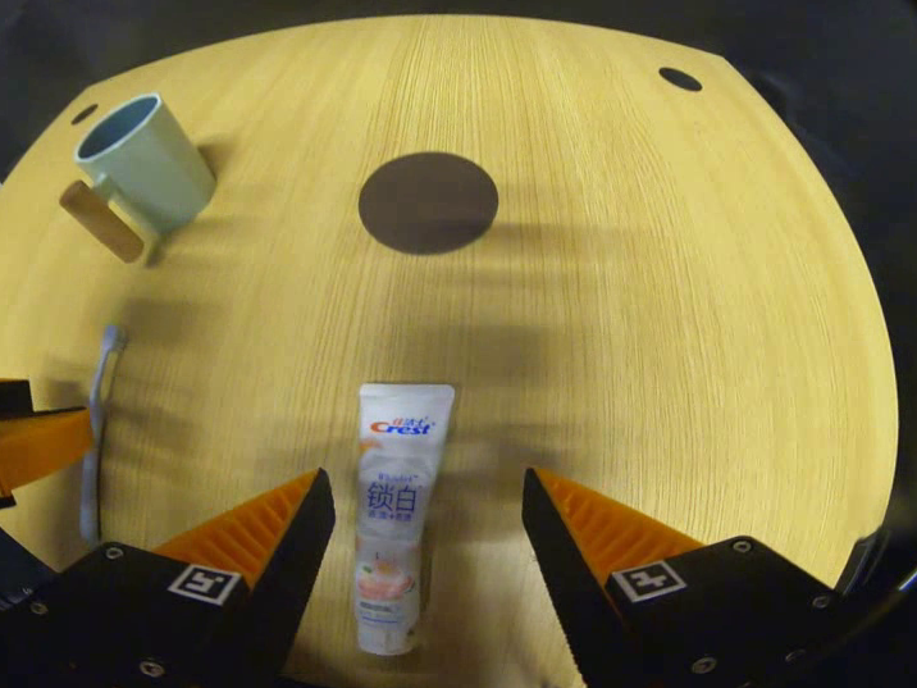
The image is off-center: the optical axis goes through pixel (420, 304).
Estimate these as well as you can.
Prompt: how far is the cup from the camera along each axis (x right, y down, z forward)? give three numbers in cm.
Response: (-16.6, -9.7, 18.8)

